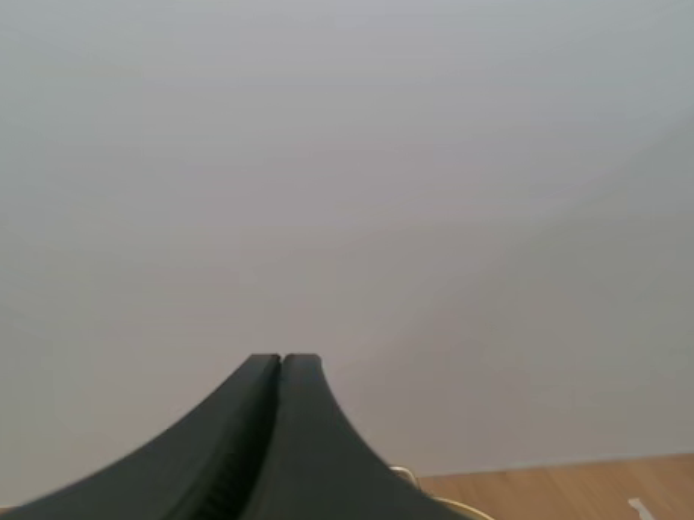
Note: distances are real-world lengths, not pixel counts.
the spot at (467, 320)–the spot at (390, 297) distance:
7.8 cm
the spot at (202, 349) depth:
54.8 cm
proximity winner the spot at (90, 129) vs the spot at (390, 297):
the spot at (90, 129)
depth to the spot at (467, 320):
55.8 cm
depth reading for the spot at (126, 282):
52.0 cm
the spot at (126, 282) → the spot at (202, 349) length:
9.2 cm
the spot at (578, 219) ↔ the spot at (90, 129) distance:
42.7 cm
